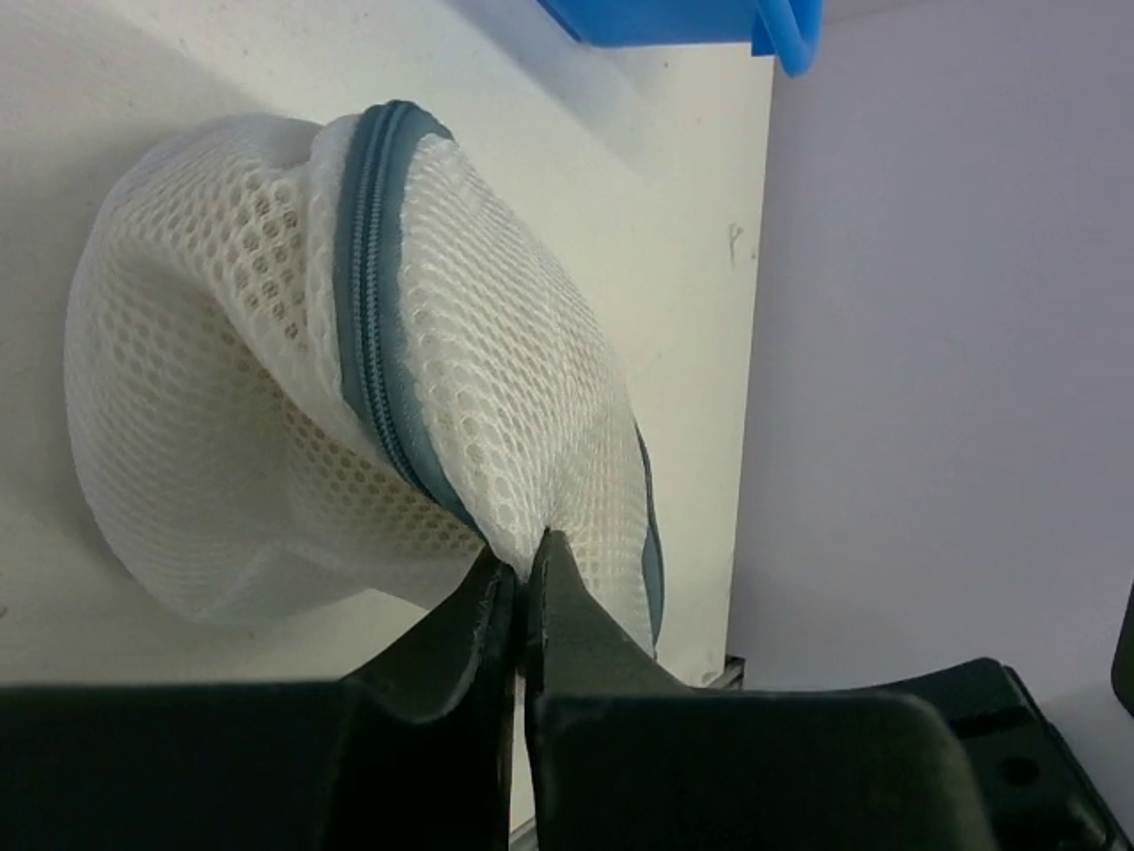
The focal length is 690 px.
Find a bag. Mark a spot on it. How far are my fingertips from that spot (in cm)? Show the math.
Where the fingertips would meet: at (540, 545), depth ≈ 14.8 cm
Bag: at (341, 380), depth ≈ 11.8 cm
Ahead = object depth − fingertip depth = 11.8 − 14.8 = -3.0 cm
Right of the fingertips ≈ -3.2 cm
Down from the fingertips ≈ -3.3 cm
Straight-line distance = √(ahead² + right² + down²) = √((-3.0)² + (-3.2)² + (-3.3)²) = 5.5 cm
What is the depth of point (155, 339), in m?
0.14
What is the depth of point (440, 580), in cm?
15.2
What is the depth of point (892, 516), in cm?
71.3
